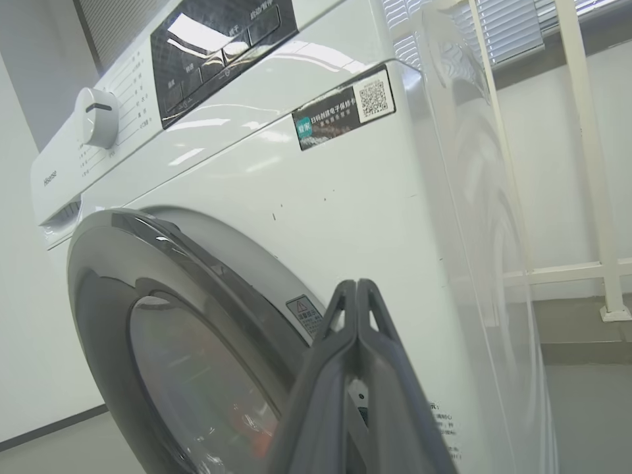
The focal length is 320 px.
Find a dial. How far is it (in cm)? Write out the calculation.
Location: (97, 117)
Edges: (92, 145), (100, 91)
Apparent span = sqrt((100 - 92)**2 + (145 - 91)**2) = 55 px
Physical span ~ 5.2 cm
Depth = focal length * physical span / apparent span = 320 * 5.2 / 55 = 30.3 cm
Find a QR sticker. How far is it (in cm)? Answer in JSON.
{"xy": [343, 108], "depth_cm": 16.9}
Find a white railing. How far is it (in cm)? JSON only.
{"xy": [590, 165], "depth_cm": 69.5}
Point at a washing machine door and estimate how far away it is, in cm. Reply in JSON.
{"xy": [116, 263], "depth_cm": 25.2}
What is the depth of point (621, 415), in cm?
61.2
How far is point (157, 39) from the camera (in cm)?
24.2
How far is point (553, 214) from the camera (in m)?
0.780
